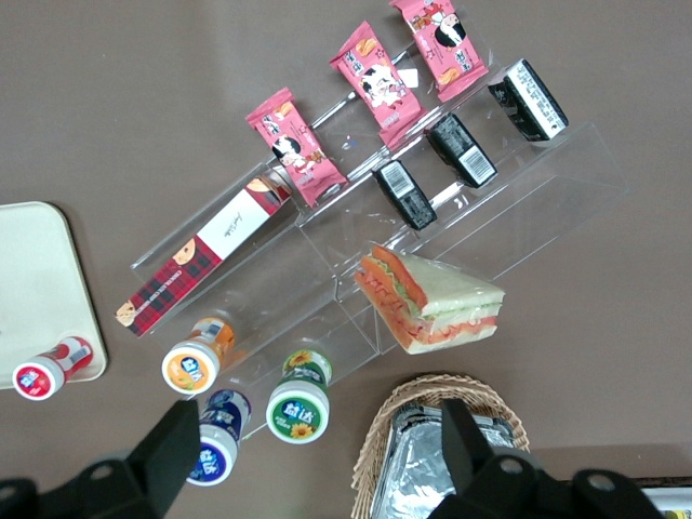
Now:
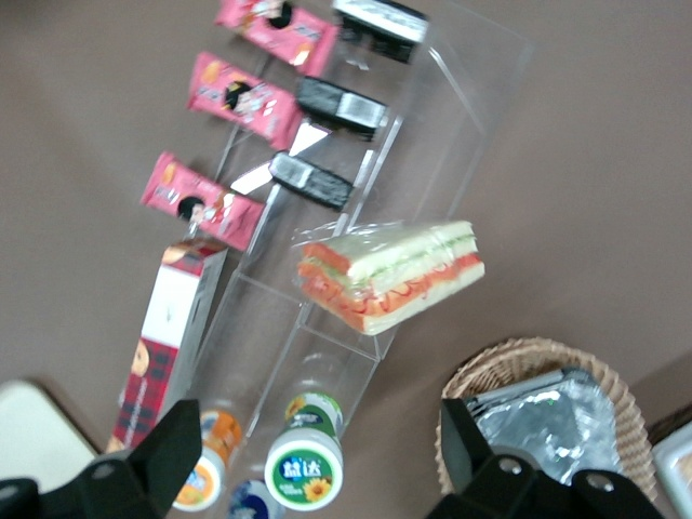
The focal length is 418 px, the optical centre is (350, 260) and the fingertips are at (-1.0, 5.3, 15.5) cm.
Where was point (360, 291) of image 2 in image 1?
[422, 322]
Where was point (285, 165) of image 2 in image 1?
[396, 174]
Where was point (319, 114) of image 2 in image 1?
[445, 149]
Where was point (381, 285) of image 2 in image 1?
[437, 324]
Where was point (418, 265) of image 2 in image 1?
[463, 316]
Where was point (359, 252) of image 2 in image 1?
[432, 289]
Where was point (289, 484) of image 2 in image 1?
[283, 419]
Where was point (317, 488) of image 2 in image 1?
[302, 430]
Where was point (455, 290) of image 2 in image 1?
[471, 341]
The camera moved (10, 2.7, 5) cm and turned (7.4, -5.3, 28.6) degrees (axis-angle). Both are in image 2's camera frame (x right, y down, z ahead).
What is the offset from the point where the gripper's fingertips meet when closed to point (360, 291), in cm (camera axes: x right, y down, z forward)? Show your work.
Same point in image 1: (422, 322)
Lens distortion: small
Without the rotation = (422, 322) rotated by (-7.4, 5.3, -28.6) degrees = (499, 324)
Disparity in x = 499 - 360 = 139 px
Pixels from centre = 499 - 350 = 149 px
Depth = (focal length * move right - pixels from centre * move ahead) / disparity = (418 * 10 - 149 * 5) / 139 = (4180 - 745) / 139 = 3435 / 139 = 24.7 cm
Right of the camera = (x - centre x) * depth / focal length = (360 - 350) * 24.7 / 418 = 0.6 cm
Down from the camera = (y - centre y) * depth / focal length = (291 - 260) * 24.7 / 418 = 1.8 cm
From the fingertips = (right, down, depth) - fingertips = (0.6, 1.8, 24.7) - (-1.0, 5.3, 15.5) = (1.6, -3.5, 9.2) cm
Between the fingers? no
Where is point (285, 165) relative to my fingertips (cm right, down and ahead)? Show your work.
Same point in image 1: (396, 174)
Lens distortion: small
Without the rotation = (396, 174) rotated by (-7.4, 5.3, -28.6) degrees = (399, 206)
Disparity in x = 399 - 285 = 114 px
Pixels from centre = 399 - 350 = 49 px
Depth = (focal length * move right - pixels from centre * move ahead) / disparity = (418 * 10 - 49 * 5) / 114 = (4180 - 245) / 114 = 3935 / 114 = 34.5 cm
Right of the camera = (x - centre x) * depth / focal length = (285 - 350) * 34.5 / 418 = -5.4 cm
Down from the camera = (y - centre y) * depth / focal length = (165 - 260) * 34.5 / 418 = -7.8 cm
From the fingertips = (right, down, depth) - fingertips = (-5.4, -7.8, 34.5) - (-1.0, 5.3, 15.5) = (-4.4, -13.1, 19.0) cm
Between the fingers? no
